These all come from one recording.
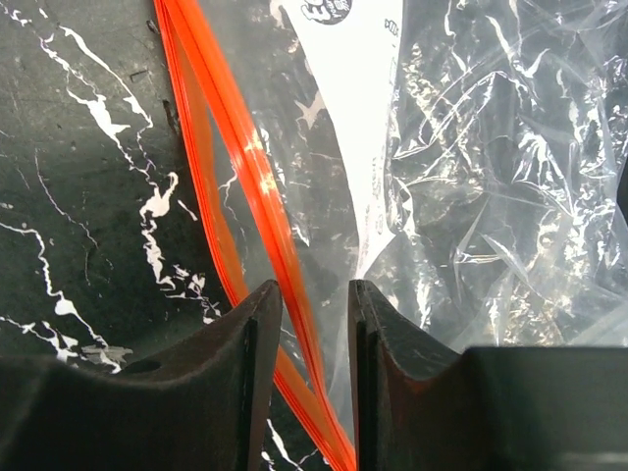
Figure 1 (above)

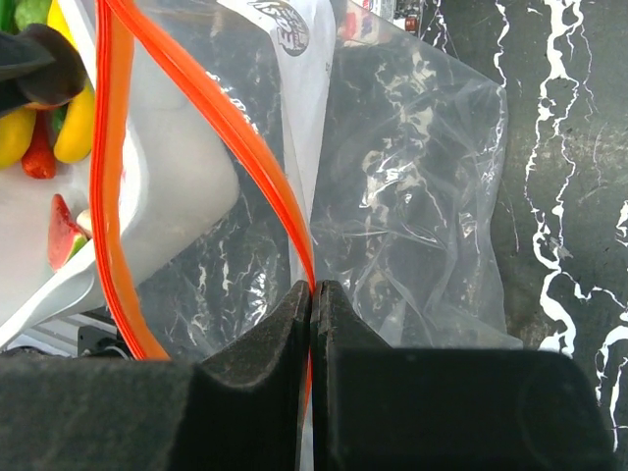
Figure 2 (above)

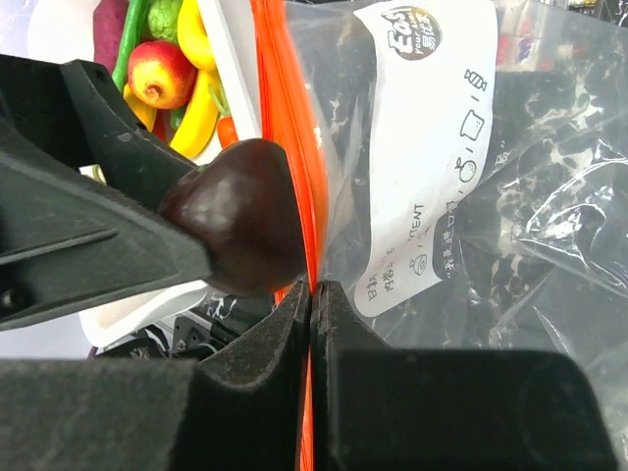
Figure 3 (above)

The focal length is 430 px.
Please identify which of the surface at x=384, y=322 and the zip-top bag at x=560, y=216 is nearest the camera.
the zip-top bag at x=560, y=216
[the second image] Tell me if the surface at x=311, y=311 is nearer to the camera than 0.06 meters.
no
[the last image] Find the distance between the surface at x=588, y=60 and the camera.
0.278 meters
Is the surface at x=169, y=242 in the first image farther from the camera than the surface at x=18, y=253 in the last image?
yes
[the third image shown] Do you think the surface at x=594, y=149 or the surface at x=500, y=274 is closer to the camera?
the surface at x=594, y=149
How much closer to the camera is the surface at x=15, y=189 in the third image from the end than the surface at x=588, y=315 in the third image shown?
0.116 meters
